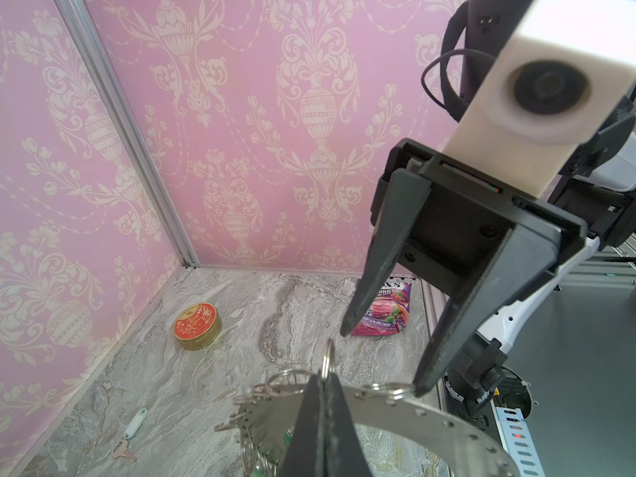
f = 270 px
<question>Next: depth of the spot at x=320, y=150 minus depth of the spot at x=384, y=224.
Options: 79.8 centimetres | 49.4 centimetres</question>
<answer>49.4 centimetres</answer>
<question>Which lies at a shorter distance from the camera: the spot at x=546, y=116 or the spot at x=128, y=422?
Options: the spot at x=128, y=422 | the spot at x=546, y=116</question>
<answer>the spot at x=546, y=116</answer>
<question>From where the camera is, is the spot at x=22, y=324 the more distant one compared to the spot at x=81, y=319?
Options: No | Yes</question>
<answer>No</answer>
